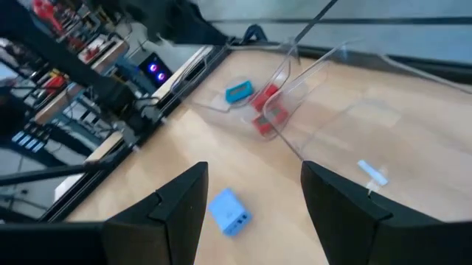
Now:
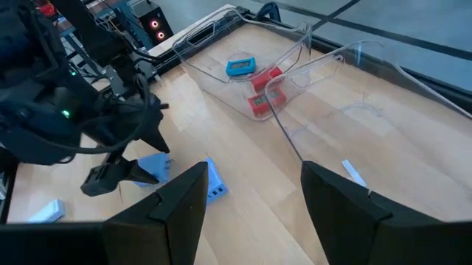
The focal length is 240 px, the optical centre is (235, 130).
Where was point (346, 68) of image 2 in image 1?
[339, 69]
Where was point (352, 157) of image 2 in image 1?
[367, 155]
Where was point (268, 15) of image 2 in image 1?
[253, 37]
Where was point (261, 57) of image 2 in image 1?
[255, 78]
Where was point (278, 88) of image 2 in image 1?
[277, 105]
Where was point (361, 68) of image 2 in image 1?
[355, 65]
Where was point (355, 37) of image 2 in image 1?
[344, 34]
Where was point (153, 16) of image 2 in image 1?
[150, 61]
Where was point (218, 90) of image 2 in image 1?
[222, 119]
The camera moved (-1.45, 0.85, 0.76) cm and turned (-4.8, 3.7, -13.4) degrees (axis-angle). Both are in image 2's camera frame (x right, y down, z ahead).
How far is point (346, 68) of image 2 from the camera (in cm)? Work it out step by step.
In image 1: (339, 69)
Lens distortion: small
Without the rotation = (339, 69) rotated by (4.8, -3.7, 13.4) degrees = (337, 73)
Disparity in x = 337 − 346 = -9 px, too small to triangulate
Depth by eye ≈ 45.2 cm
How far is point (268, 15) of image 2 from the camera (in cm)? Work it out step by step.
In image 1: (253, 37)
Lens distortion: small
Without the rotation = (253, 37) rotated by (4.8, -3.7, 13.4) degrees = (262, 19)
Disparity in x = 262 − 268 = -6 px, too small to triangulate
Depth by eye ≈ 64.8 cm
